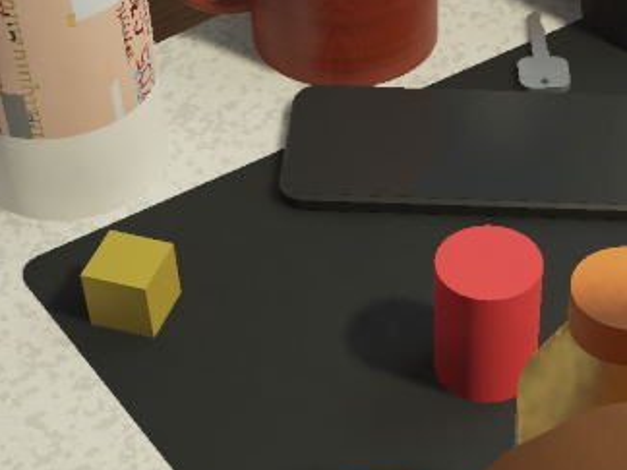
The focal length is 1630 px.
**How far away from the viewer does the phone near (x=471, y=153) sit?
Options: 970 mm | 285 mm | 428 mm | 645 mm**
645 mm

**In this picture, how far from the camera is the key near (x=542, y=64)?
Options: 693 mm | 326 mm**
693 mm

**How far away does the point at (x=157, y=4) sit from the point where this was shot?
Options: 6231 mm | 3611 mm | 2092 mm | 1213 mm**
2092 mm

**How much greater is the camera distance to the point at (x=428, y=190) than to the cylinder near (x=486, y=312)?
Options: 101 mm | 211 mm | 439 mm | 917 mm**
101 mm

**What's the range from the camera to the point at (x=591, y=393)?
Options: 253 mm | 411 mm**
411 mm

